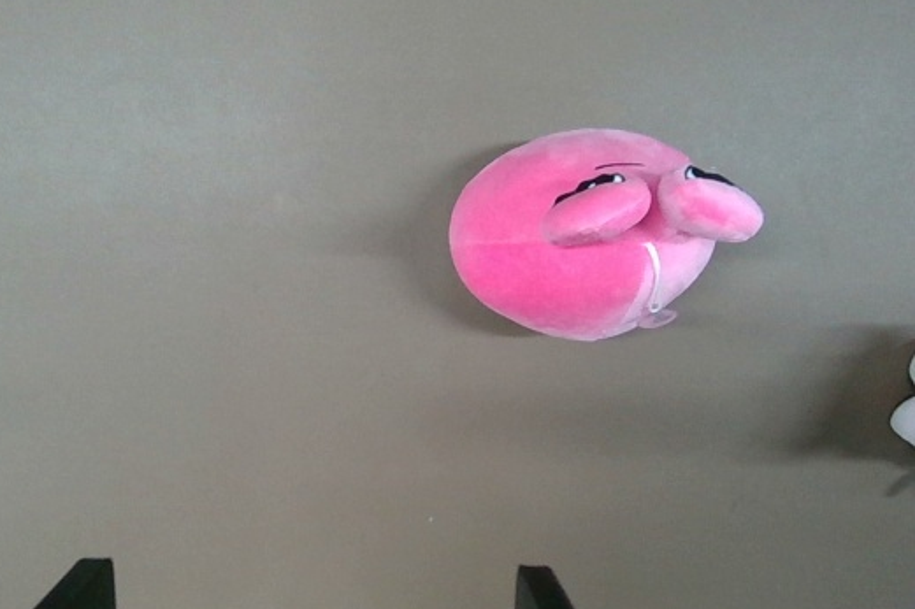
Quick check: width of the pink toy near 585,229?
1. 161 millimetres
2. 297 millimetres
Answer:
1
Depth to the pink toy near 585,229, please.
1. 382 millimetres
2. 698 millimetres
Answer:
1
